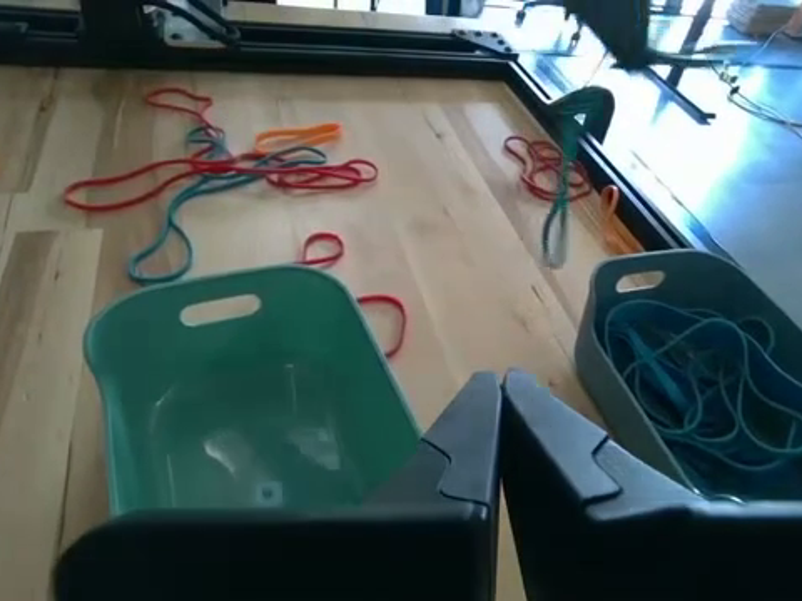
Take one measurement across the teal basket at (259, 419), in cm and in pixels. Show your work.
True span ~ 10.8 cm
Edges: (105, 417), (389, 374)
Span in the image = sqrt((389 - 105)**2 + (417 - 374)**2) = 287 px
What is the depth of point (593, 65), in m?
3.167
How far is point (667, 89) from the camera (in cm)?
307.0
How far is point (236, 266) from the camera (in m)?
0.322
